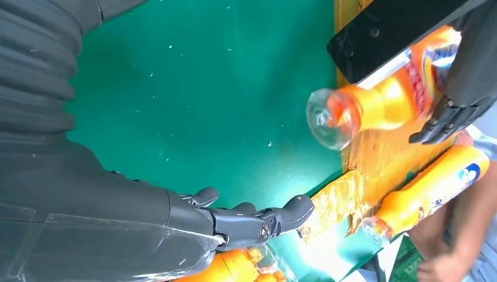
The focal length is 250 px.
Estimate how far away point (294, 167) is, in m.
0.332
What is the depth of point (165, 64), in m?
0.194
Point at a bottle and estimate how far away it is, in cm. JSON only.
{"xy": [459, 167], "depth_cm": 49.5}
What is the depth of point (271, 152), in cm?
29.6
